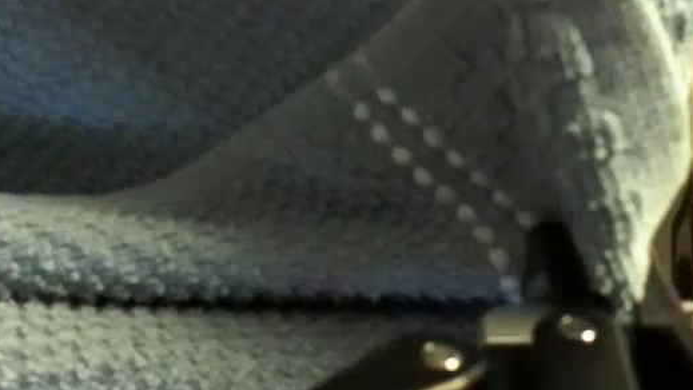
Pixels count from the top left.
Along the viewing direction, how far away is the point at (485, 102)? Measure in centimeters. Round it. 14 centimeters
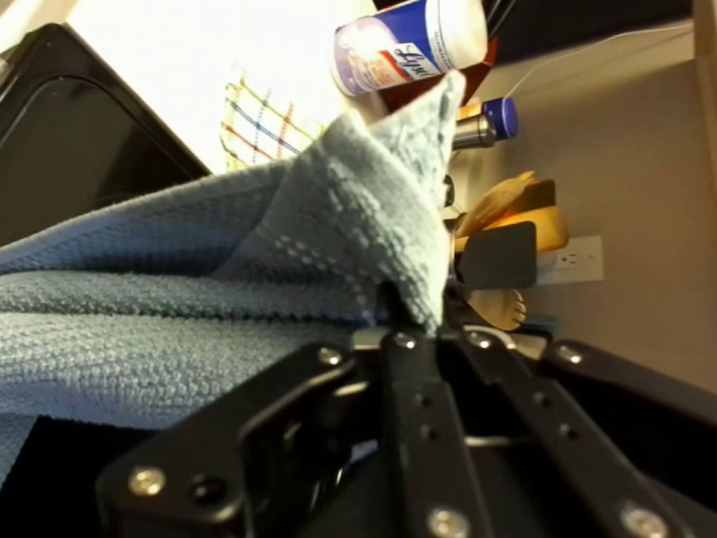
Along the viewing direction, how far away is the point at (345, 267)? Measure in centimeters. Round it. 15 centimeters
